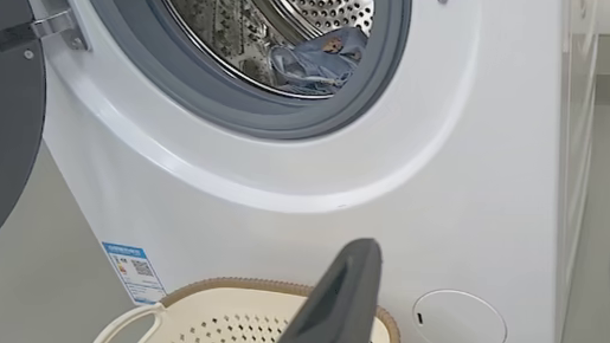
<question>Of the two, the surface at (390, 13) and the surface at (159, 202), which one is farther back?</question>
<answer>The surface at (159, 202)</answer>
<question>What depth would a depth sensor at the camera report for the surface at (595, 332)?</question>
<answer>60.8 cm</answer>
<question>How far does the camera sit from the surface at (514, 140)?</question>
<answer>43.9 cm</answer>
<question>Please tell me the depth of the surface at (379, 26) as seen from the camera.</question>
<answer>46.4 cm</answer>
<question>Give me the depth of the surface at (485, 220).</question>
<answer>49.6 cm</answer>
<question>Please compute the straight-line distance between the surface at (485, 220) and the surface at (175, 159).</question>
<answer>33.2 cm</answer>
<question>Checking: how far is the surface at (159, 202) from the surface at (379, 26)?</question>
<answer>34.4 cm</answer>
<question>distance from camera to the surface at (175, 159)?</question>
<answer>66.2 cm</answer>
